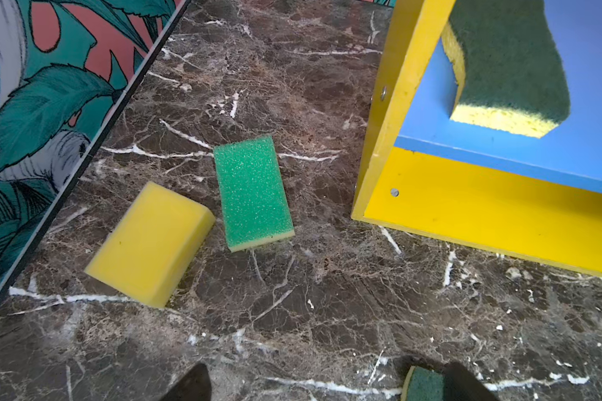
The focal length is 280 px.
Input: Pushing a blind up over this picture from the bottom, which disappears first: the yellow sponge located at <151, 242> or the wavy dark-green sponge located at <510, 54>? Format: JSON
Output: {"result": "the yellow sponge"}
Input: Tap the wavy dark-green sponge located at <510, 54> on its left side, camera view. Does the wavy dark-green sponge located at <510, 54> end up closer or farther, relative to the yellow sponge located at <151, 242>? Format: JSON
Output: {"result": "farther"}
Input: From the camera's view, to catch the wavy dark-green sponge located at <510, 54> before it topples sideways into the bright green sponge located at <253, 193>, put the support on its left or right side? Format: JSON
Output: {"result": "left"}
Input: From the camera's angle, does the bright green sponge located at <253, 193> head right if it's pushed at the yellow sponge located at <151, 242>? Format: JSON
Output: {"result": "no"}
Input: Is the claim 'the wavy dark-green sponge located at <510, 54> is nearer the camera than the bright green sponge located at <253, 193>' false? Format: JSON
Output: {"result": "no"}
